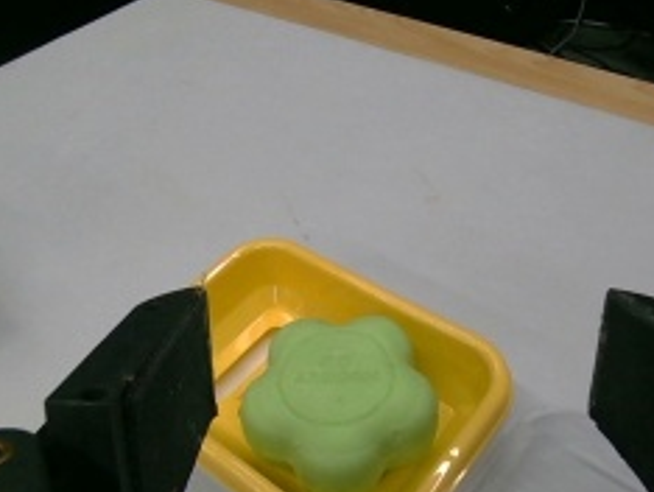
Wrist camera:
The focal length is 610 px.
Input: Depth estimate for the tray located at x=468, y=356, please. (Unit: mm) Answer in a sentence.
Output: The estimated depth of the tray located at x=468, y=356 from the camera is 216 millimeters.
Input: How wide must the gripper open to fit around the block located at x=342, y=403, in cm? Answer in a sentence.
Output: The true width of the block located at x=342, y=403 is 6.2 centimeters.
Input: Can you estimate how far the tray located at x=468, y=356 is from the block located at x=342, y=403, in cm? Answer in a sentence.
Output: distance from the block located at x=342, y=403 to the tray located at x=468, y=356 is roughly 5.2 centimeters
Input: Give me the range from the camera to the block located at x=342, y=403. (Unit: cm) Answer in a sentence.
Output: The block located at x=342, y=403 has a depth from the camera of 19.1 centimeters.
